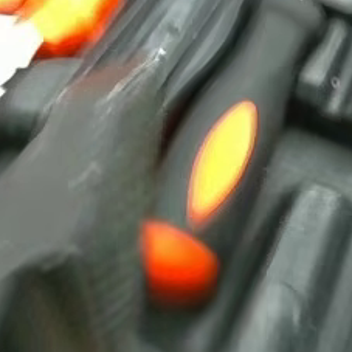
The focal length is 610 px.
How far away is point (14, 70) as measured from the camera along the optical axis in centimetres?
16.1

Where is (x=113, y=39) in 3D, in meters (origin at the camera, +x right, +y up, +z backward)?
(-0.016, 0.036, -0.163)

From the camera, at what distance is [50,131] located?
74 millimetres

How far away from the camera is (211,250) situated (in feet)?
0.461

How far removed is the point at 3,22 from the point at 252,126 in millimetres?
72

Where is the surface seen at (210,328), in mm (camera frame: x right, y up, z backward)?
(8, -34, -141)

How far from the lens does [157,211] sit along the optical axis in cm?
14.2

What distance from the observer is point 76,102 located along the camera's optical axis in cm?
7.7

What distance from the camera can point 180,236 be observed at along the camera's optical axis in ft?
0.453

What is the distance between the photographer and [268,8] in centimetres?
18.2

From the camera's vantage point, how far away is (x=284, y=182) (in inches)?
6.48

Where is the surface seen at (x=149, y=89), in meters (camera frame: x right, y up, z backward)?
(-0.004, 0.013, -0.089)

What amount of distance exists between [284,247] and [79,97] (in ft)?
0.267

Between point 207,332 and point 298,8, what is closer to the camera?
point 207,332

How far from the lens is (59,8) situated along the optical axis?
0.169 metres

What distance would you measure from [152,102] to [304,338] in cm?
7.4

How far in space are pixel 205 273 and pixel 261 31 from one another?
3.03 inches

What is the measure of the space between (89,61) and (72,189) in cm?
10.3

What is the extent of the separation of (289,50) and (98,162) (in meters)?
0.119
